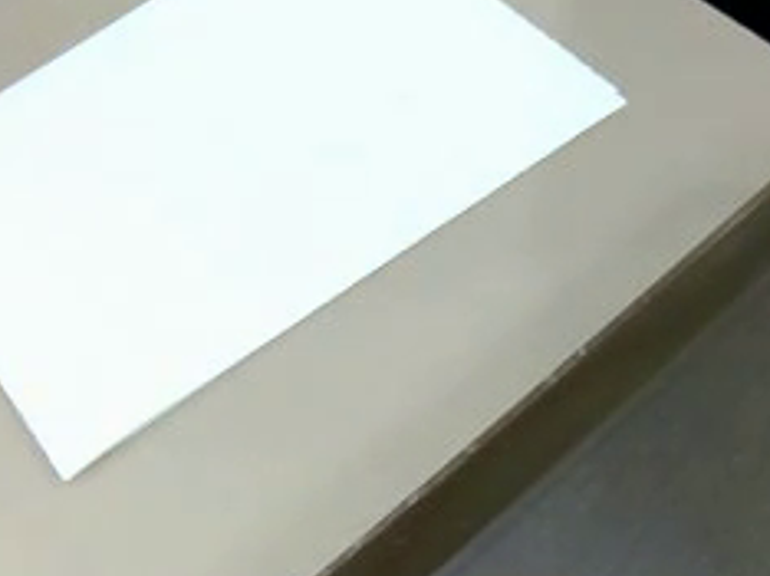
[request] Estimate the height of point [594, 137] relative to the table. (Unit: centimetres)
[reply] About 0.0 cm.
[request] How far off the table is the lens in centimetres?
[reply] About 40.5 cm.
